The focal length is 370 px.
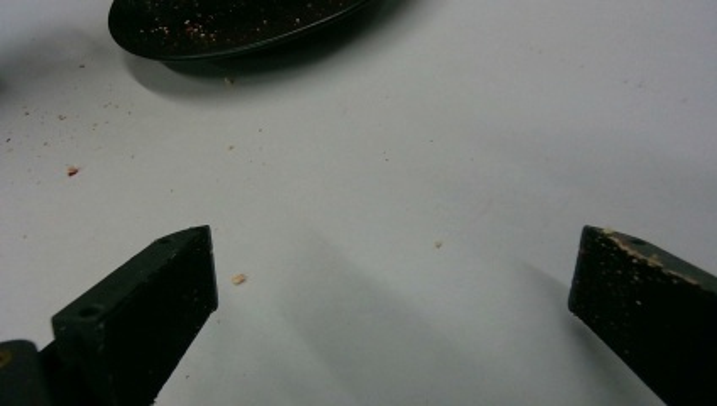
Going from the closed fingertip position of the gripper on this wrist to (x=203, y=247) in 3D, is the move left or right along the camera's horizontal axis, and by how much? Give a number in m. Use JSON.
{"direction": "left", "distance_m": 0.044}

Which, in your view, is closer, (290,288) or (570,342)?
(570,342)

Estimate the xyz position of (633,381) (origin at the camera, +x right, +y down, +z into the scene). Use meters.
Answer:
(0.067, 0.044, 0.089)

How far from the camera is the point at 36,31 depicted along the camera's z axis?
293 millimetres

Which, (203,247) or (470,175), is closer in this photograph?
(203,247)

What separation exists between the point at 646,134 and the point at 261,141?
149 millimetres

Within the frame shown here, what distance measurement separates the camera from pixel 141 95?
0.21 m

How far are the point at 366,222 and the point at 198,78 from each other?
0.14 metres

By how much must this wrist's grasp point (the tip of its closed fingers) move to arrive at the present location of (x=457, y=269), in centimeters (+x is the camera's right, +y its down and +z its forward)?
(2.2, 1.4, 0.1)

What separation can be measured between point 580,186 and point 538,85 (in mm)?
53

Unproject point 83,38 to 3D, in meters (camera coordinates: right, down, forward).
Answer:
(-0.201, -0.121, 0.268)

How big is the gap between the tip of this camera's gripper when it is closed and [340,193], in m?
0.03

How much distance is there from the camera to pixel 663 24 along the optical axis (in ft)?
0.52

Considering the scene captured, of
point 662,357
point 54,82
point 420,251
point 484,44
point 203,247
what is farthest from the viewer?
point 54,82

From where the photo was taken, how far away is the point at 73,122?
20.6 centimetres

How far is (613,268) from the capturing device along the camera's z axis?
0.07 metres

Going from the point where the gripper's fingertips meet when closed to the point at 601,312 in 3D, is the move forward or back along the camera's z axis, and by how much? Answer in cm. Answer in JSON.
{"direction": "back", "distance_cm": 3.8}

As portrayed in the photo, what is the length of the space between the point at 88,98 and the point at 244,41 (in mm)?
114

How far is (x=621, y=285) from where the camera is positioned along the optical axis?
7.0 cm

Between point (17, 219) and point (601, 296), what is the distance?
8.93 inches

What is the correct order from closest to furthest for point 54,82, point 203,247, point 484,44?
point 203,247, point 484,44, point 54,82

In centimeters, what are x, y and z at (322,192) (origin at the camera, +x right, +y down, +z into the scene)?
(-1.4, -0.4, 14.2)

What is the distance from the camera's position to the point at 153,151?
0.580 ft

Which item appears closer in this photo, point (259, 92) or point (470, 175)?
point (470, 175)

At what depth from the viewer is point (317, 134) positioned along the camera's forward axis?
16.0cm

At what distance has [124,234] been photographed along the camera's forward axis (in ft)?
0.49
